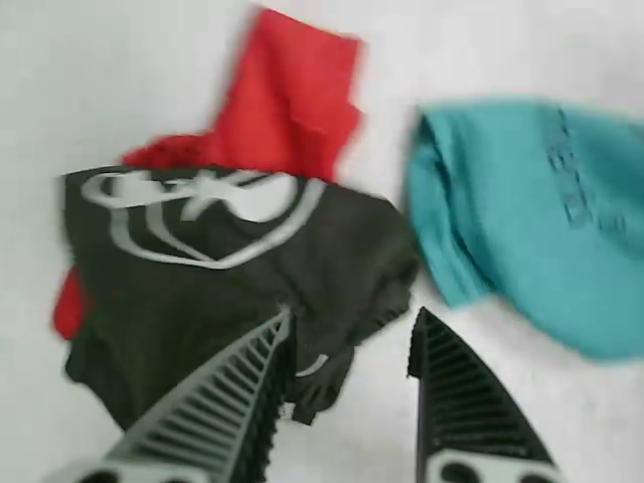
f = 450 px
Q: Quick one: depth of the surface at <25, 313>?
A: The camera is 33.1 centimeters from the surface at <25, 313>.
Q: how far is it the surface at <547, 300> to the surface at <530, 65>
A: About 12.9 centimeters, straight-line.
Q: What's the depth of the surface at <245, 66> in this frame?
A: 26.9 centimeters, roughly.
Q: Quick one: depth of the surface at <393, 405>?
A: The surface at <393, 405> sits about 27.7 centimeters away.
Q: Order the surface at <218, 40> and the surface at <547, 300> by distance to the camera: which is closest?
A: It's the surface at <547, 300>.
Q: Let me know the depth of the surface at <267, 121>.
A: It's roughly 26.6 centimeters from the lens.
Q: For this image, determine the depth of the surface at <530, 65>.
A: Roughly 25.2 centimeters.
